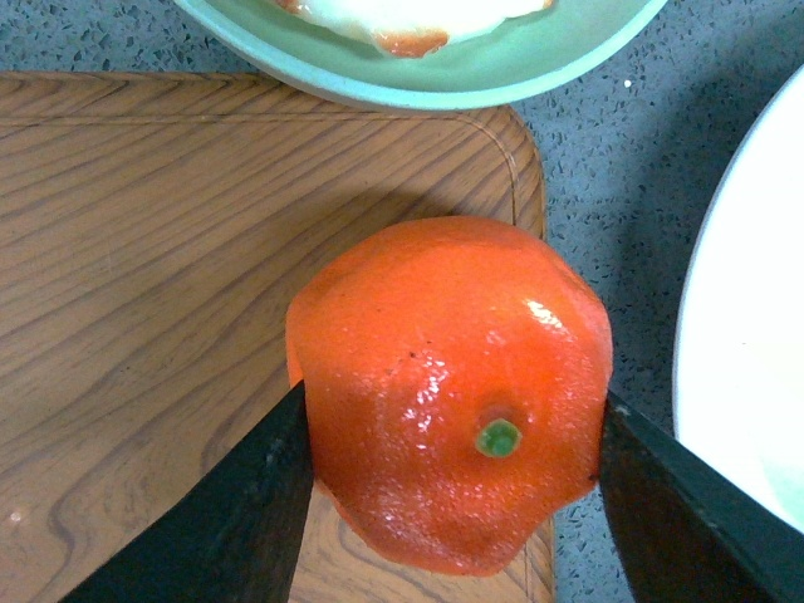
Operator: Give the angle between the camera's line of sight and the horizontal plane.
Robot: 75°.
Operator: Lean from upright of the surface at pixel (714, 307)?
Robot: 81°.
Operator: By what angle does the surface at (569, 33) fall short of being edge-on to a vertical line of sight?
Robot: 29°.
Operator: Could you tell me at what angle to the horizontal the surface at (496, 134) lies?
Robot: 5°.
